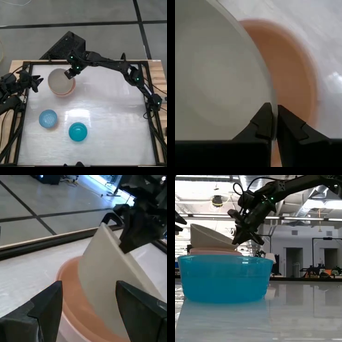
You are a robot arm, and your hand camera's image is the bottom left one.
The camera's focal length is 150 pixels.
To point the jaws dead-on at the peach bowl at pixel x=74, y=291, how much should they move horizontally and vertically in the tool frame, in inches? Positive means right and down. -> -0.5, 3.8
I want to know how far the peach bowl at pixel x=74, y=291 is from the camera. In inches, please. -> 11.5
